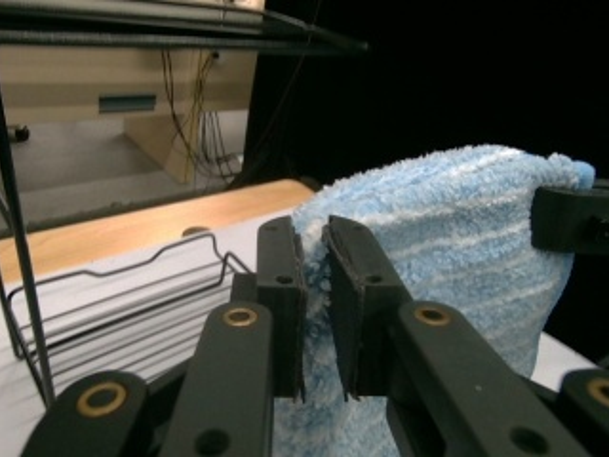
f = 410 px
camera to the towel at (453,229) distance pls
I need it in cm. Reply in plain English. Its depth is about 14 cm.
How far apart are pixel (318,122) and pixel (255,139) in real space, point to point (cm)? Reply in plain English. Around 27 cm, point to point.
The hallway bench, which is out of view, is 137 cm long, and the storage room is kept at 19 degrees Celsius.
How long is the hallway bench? The hallway bench is 137 cm long.
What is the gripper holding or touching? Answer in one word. Towel
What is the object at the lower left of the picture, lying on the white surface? A black wire rack
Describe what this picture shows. A black gripper is at a blue and white striped towel above a table, with a wire rack to the left and some cables hanging in the background.
